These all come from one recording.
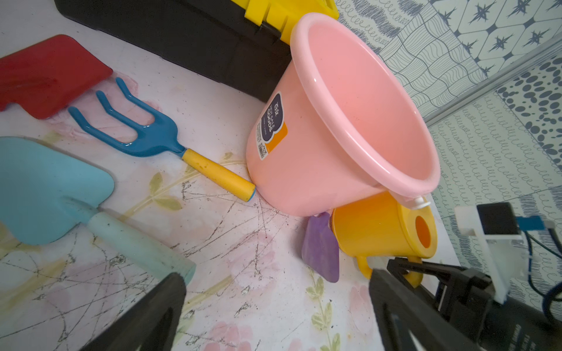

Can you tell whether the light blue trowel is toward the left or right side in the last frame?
left
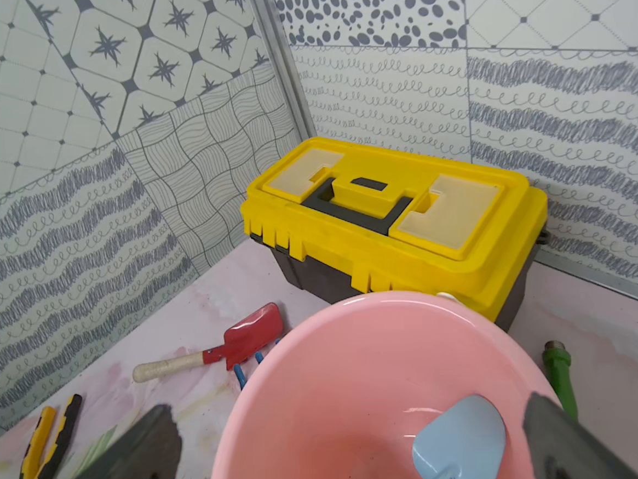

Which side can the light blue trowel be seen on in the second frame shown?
right
